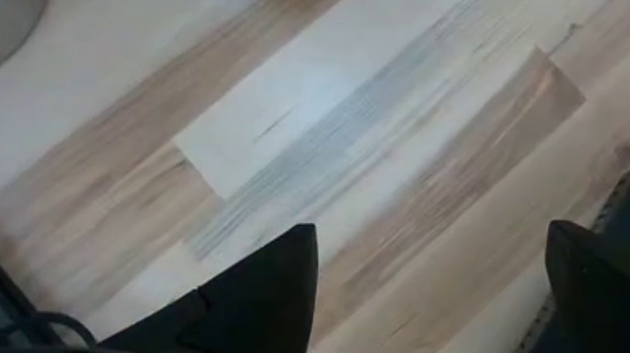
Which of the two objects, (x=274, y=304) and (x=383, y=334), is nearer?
(x=274, y=304)

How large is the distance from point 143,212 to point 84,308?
0.056 metres

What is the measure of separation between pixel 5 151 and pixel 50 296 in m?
0.079

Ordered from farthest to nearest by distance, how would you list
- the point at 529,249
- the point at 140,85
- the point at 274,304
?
the point at 140,85 → the point at 529,249 → the point at 274,304

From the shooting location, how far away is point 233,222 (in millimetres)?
281

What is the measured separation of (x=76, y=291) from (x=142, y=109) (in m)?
0.099

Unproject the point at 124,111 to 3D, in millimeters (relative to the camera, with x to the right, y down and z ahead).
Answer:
(-100, -35, 290)

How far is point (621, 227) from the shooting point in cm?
26.3

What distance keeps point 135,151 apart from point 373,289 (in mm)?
145

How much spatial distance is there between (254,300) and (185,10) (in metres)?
0.253

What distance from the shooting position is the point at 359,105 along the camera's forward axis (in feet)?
0.922

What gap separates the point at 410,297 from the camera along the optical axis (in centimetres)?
27.1

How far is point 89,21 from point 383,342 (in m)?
0.233

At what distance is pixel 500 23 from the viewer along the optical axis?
0.279 m

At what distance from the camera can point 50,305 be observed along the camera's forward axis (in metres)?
0.285

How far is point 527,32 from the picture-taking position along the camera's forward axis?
0.277 metres

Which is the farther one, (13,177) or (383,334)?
(13,177)

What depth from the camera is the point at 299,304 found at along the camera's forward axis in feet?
0.299

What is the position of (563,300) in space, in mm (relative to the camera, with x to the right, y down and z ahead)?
(47, 23, 93)

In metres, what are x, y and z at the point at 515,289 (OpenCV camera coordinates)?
(0.106, 0.060, 0.267)

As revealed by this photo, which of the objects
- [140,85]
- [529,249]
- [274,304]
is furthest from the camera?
[140,85]

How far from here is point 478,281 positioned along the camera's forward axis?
0.269m

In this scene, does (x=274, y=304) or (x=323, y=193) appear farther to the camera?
(x=323, y=193)
